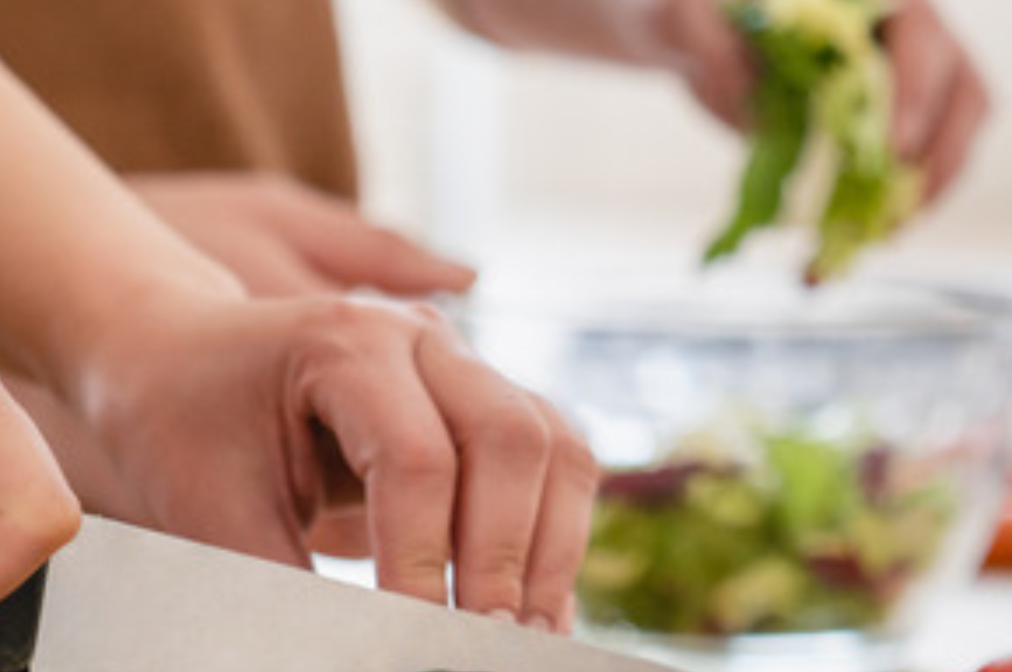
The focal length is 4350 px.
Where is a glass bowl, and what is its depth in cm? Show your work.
Pixel: (779, 460)
Opposite edges: (477, 348), (1010, 467)
Apparent size = sqrt((1010 - 477)**2 + (467 - 348)**2) = 546 px
Actual size ~ 18.1 cm
Depth = focal length * actual size / apparent size = 4350 * 18.1 / 546 = 144.2 cm
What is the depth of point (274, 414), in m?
1.187
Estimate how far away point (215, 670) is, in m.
1.148
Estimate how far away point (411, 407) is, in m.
1.148
